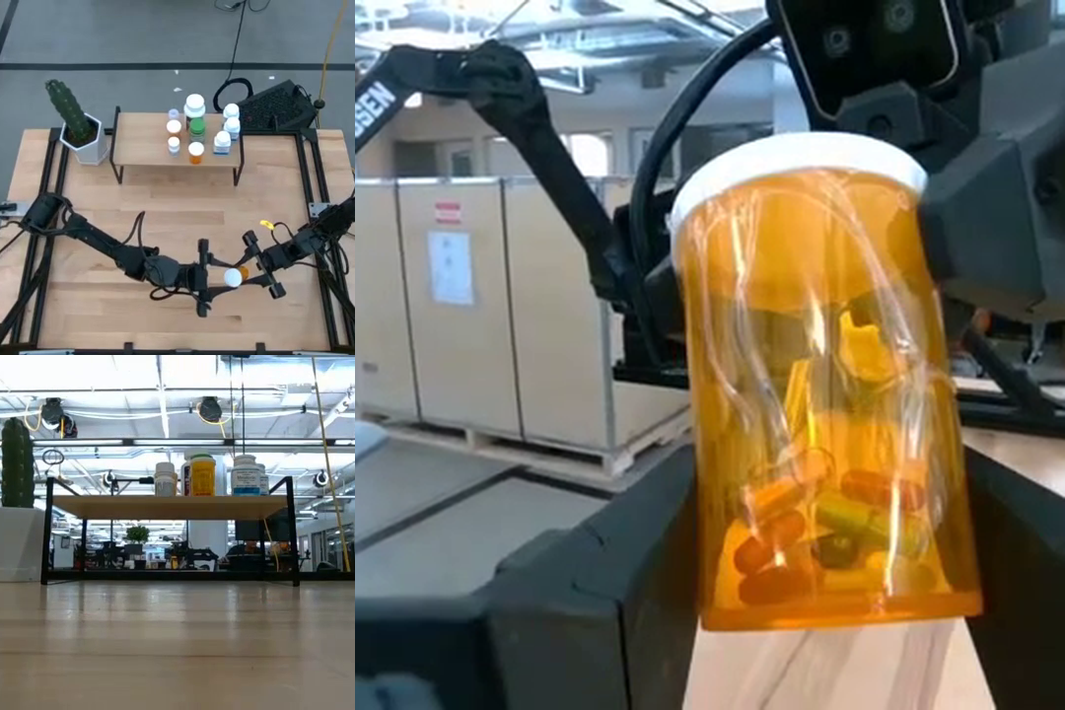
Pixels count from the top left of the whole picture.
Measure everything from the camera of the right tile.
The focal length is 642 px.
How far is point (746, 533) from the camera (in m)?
0.083
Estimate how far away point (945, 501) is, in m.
0.085
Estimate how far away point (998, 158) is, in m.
0.111
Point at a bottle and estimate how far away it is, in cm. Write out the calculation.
Location: (829, 395)
Edges: (803, 133), (842, 625)
Span in the image = √((842 - 803)² + (625 - 133)²) = 494 px
Physical span ≈ 6.8 cm
Distance = focal length × physical span / span in the image = 642 × 6.8 / 494 = 8.8 cm
